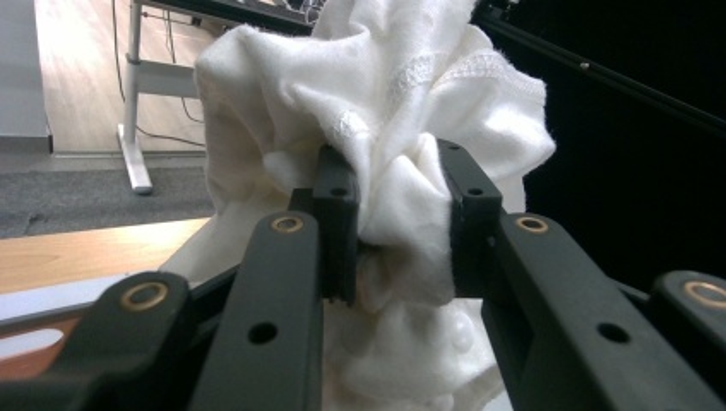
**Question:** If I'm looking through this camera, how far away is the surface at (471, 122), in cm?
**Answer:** 11.1

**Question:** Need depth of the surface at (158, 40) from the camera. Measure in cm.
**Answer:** 203.9

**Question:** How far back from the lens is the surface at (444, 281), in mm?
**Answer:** 89

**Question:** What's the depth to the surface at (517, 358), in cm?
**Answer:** 7.4

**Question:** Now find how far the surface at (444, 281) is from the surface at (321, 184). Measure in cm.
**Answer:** 3.8

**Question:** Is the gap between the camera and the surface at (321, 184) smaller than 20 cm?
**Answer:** yes

